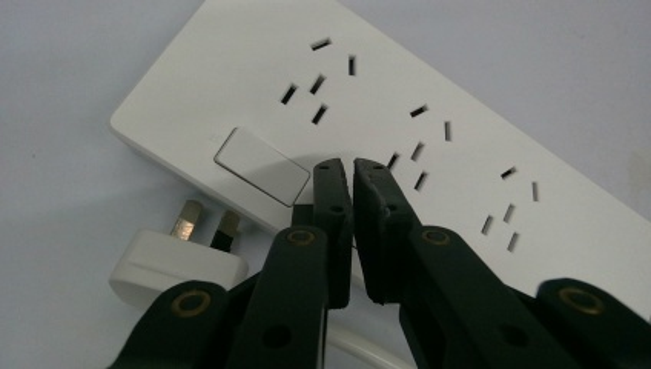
The depth of the spot at pixel <241, 166> is 108 millimeters.
The scene depth at the spot at pixel <533, 182> is 134 millimeters.
The distance from the camera to the spot at pixel <221, 132> is 110 millimeters.
